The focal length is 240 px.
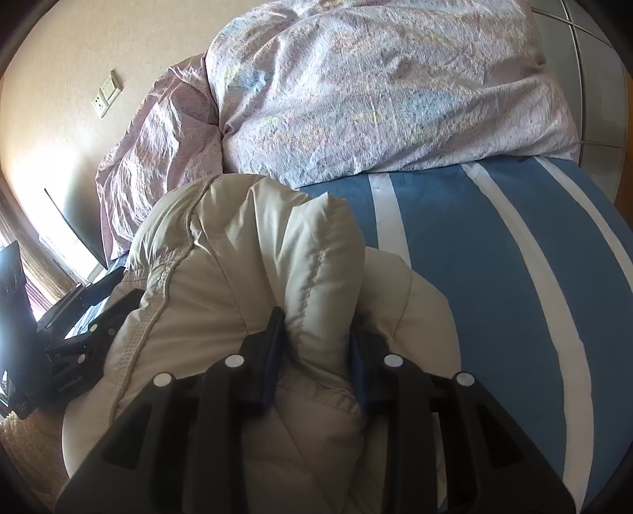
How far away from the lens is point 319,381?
94mm

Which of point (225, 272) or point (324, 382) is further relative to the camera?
point (225, 272)

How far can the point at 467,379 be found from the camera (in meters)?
0.06

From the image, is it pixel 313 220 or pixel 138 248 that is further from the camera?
pixel 138 248

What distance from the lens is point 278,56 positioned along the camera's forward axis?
249 mm

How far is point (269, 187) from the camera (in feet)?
0.46

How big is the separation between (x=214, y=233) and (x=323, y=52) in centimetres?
27.0

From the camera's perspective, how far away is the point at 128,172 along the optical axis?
44.0 cm

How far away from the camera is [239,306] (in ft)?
0.40

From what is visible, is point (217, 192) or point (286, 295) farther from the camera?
point (217, 192)

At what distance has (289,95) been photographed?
29.4 centimetres

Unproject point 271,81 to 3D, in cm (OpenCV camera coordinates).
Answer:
(-6.5, -26.4, 29.0)

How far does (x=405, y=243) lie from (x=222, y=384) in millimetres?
196

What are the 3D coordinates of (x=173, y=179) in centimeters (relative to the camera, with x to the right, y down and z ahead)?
(-26.7, -14.8, 38.6)

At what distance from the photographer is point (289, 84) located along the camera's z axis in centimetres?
28.3

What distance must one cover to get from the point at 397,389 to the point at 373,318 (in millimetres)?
48

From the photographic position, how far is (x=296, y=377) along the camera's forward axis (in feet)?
0.32

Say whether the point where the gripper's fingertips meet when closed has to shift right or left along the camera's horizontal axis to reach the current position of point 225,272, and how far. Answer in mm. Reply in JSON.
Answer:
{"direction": "left", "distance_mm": 51}

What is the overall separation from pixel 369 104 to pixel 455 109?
0.10 meters

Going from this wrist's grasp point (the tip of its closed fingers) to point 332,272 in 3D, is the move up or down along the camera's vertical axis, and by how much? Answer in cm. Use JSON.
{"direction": "up", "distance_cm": 3.1}

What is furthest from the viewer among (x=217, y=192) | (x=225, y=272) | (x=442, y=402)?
(x=217, y=192)

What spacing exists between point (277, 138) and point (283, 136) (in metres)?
0.01

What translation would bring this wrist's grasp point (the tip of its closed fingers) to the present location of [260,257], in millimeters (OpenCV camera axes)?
(-31, -37, 0)

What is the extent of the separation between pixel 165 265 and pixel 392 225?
0.680 feet

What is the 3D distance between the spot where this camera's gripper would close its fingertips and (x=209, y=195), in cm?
10.9

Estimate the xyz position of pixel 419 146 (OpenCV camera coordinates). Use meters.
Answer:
(0.127, -0.136, 0.256)

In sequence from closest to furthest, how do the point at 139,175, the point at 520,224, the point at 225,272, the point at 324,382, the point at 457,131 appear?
the point at 324,382
the point at 225,272
the point at 520,224
the point at 457,131
the point at 139,175
